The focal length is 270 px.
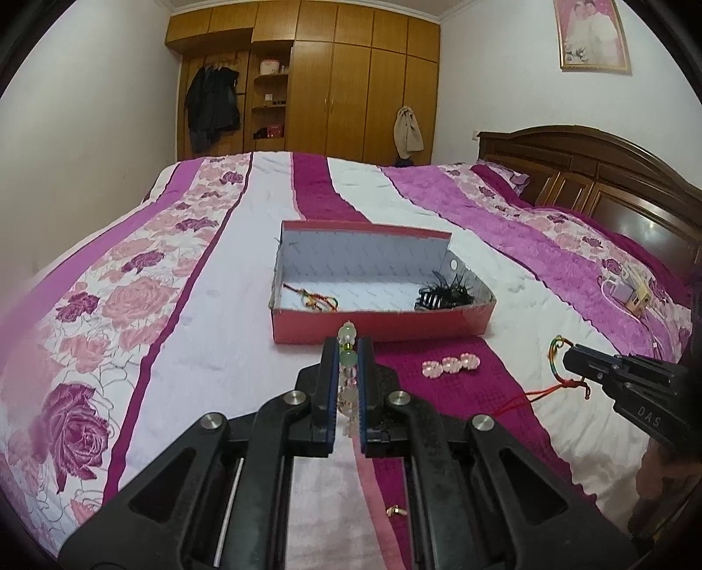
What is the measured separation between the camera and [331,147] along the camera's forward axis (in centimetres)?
243.1

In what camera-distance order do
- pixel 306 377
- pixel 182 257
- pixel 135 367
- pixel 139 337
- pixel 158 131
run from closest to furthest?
pixel 306 377
pixel 135 367
pixel 139 337
pixel 182 257
pixel 158 131

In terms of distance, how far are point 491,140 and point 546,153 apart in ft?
1.882

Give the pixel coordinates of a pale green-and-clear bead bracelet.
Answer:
[347,338]

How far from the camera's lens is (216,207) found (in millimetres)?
717

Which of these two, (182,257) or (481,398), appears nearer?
(481,398)

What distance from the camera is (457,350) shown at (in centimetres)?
28.1

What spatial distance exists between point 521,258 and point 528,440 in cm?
51.9

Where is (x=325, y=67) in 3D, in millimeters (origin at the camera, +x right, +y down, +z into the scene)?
(-199, -2046, 2005)

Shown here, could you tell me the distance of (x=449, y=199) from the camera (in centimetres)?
112.9

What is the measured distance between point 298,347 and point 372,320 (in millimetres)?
81

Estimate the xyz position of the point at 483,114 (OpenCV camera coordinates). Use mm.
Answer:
(1162, -1397, 1756)

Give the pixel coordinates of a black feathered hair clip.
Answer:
[445,294]

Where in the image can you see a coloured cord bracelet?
(318,301)

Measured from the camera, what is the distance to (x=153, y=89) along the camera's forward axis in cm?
159.4

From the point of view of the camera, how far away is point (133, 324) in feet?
0.837

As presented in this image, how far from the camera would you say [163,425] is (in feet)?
0.526

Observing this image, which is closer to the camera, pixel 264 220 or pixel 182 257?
pixel 182 257

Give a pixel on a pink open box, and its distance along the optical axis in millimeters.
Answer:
[377,322], 269 millimeters

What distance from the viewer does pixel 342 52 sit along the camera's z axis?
6.398 feet

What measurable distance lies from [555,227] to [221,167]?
1.449m

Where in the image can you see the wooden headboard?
[606, 184]

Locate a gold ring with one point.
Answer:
(395,511)
